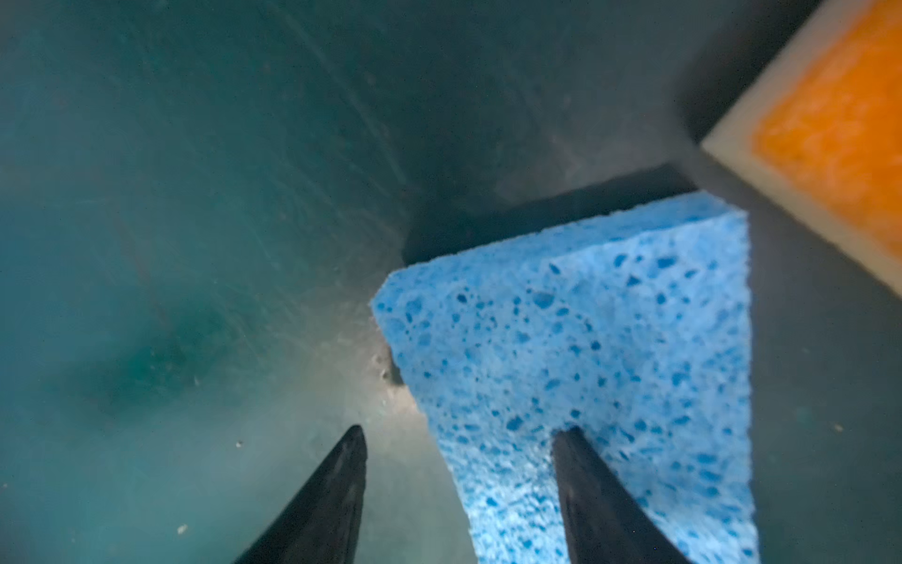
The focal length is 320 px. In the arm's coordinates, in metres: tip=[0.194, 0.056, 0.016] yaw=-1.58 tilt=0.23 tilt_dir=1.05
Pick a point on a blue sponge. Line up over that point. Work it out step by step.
Blue sponge: at (584, 324)
Going straight down, the gripper lands at: (453, 445)
Offset right in the picture ~ 0.031 m
Offset up in the picture ~ 0.044 m
Picture right, in the arm's axes = (cos(yaw), sin(yaw)) = (cos(-1.58), sin(-1.58)) = (-0.009, -1.000)
Picture up, in the arm's axes = (-sin(yaw), cos(yaw)) = (1.000, -0.009)
Move = offset right * picture right + offset up * picture up = 0.031 * (-0.009, -1.000) + 0.044 * (1.000, -0.009) = (0.044, -0.031) m
New position = tip + move = (0.194, 0.056) + (0.044, -0.031) = (0.238, 0.025) m
Distance to move = sqrt(0.044**2 + (-0.031)**2) = 0.054 m
Lined up before moving (within 0.02 m)? 0.054 >= 0.02, so no
